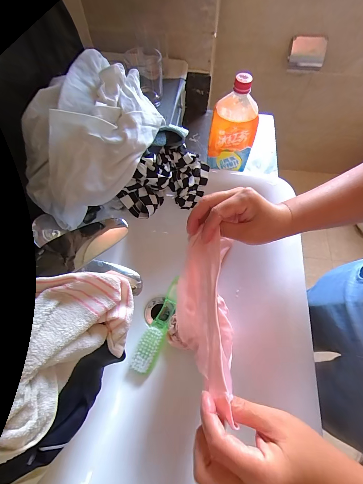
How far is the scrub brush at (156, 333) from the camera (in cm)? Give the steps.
Edge pixels: (177, 279), (135, 371)
Real span across the view ≈ 19.5 cm
Apparent span = √((177 − 135)² + (371 − 279)²) = 101 px
Focal length ≈ 230 px
Distance from the camera = focal length × real span ÷ apparent span = 230 × 19.5 ÷ 101 = 44.4 cm
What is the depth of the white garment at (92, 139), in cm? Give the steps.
Edge pixels: (26, 190), (139, 77)
Real span across the view ≈ 23.8 cm
Apparent span = √((139 − 26)² + (190 − 77)²) = 160 px
Distance from the camera = focal length × real span ÷ apparent span = 230 × 23.8 ÷ 160 = 34.2 cm
